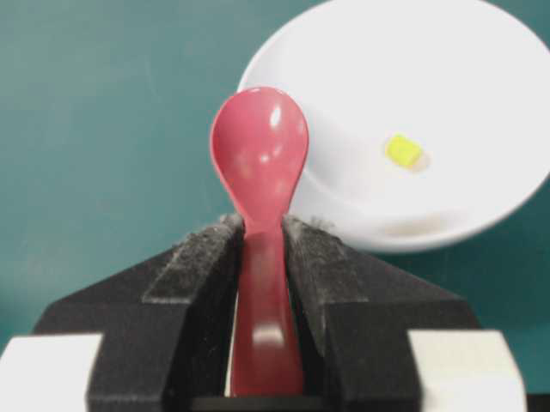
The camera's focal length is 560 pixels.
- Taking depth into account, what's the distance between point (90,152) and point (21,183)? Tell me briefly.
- I'd say 2 in.
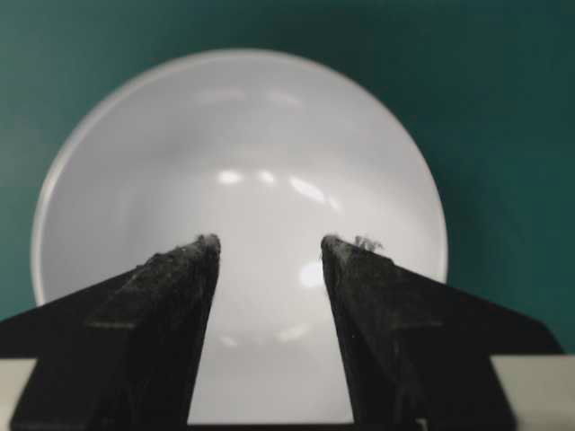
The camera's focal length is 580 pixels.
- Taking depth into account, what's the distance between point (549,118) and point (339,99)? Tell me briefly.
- I'd say 5 in.
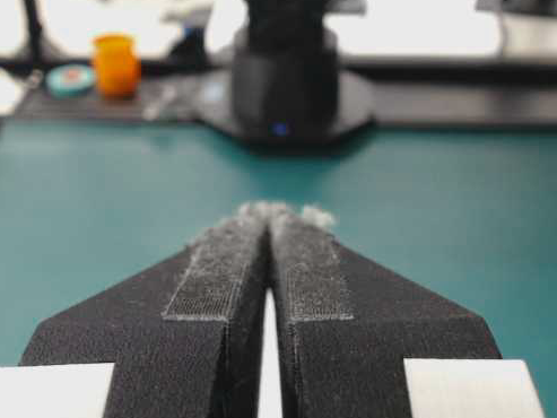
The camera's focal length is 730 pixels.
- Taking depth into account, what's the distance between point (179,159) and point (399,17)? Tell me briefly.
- I'd say 20 in.
